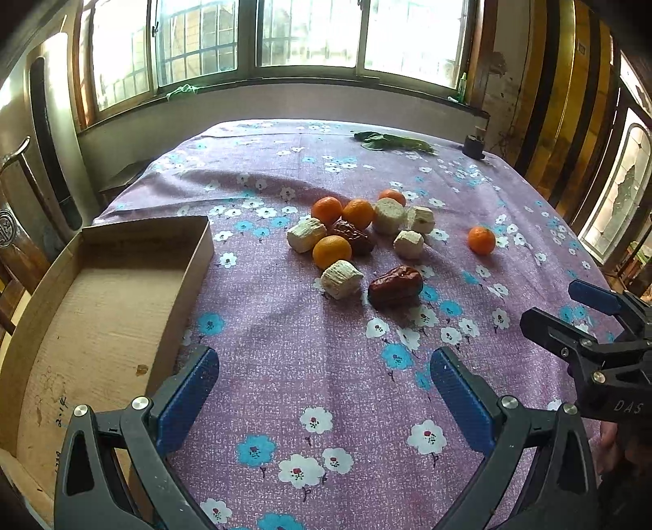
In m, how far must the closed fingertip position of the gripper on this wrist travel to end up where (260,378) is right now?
0.063

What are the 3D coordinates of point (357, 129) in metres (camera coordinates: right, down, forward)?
(0.085, -0.380, 0.574)

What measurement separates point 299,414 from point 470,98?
1598 mm

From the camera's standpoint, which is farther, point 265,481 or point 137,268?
point 137,268

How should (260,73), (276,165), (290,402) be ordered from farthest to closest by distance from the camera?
(260,73), (276,165), (290,402)

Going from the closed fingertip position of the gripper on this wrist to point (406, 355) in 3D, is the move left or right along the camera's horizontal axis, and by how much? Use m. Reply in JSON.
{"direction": "right", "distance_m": 0.058}

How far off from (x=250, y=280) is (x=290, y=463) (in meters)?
0.152

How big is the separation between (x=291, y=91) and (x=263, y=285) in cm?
124.6

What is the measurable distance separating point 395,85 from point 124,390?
60.93 inches

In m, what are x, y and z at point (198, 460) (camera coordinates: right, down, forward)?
(-0.080, 0.117, 0.111)

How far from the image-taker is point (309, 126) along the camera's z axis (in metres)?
0.581

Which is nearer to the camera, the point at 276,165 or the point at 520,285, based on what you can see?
the point at 520,285

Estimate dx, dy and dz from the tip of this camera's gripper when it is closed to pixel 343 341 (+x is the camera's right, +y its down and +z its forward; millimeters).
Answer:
(13, 15, 51)

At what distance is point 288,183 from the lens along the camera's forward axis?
1.010ft

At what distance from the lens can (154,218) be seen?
8.71 inches

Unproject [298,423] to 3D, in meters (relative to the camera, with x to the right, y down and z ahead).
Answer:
(-0.017, 0.093, 0.137)

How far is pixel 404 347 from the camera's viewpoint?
0.562ft

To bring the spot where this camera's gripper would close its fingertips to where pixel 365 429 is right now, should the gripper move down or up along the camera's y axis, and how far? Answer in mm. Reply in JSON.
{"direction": "down", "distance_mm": 63}

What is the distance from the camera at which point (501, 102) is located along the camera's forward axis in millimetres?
931

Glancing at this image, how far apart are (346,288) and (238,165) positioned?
1.063ft

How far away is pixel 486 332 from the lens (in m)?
0.190

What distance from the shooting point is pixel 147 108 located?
37.91 inches

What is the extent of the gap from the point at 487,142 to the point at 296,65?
3.971ft

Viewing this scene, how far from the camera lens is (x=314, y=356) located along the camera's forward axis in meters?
0.170

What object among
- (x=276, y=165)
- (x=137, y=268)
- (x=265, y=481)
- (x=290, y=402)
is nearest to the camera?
(x=265, y=481)

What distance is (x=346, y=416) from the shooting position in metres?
0.141

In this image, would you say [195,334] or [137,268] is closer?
[195,334]
